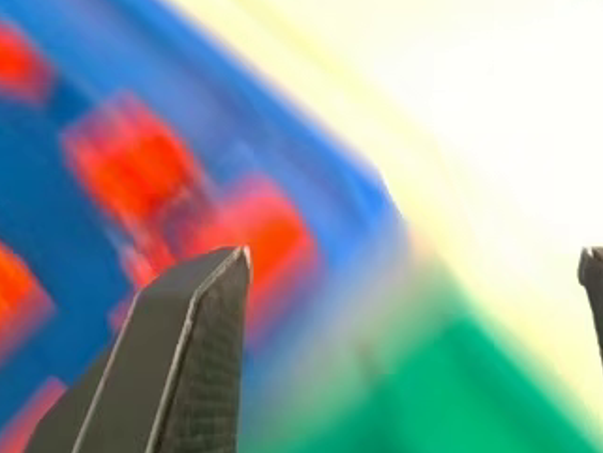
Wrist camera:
Is it the case that the surface at (171, 420) lies farther from the camera than the surface at (322, 79)? Answer yes or no.
Answer:
No
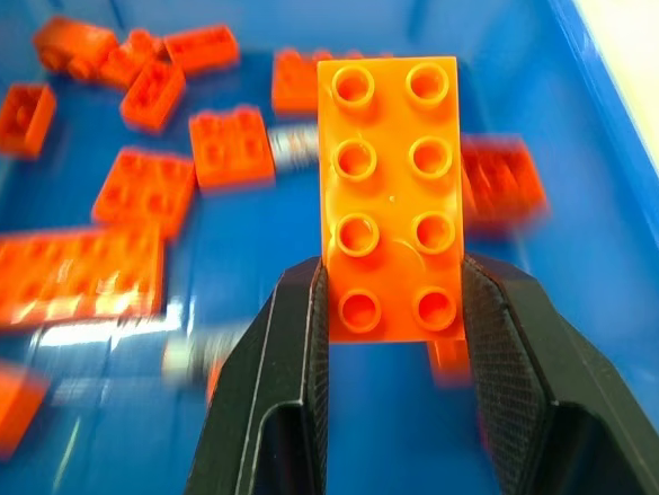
Is it the case that the surface at (309, 286) lies farther from the camera than the surface at (125, 262)? Answer yes or no.
Answer:
No
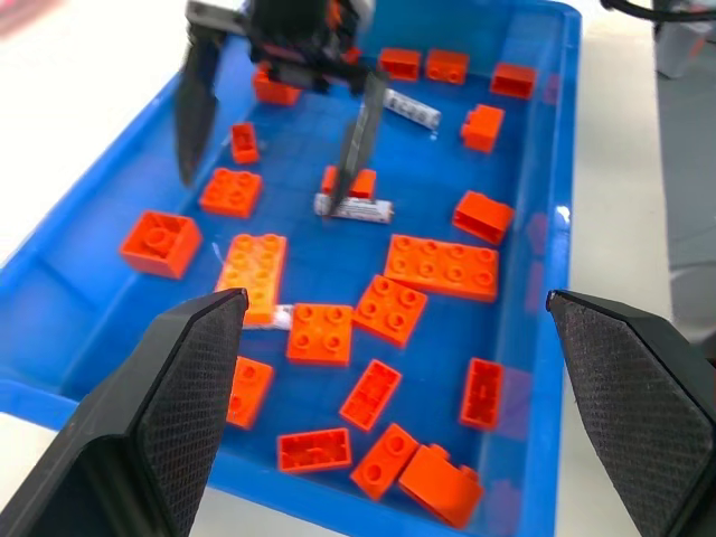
Is it the case that the surface at (279, 396) lies farther from the camera than the surface at (493, 239)? Answer yes or no.
Answer:
No
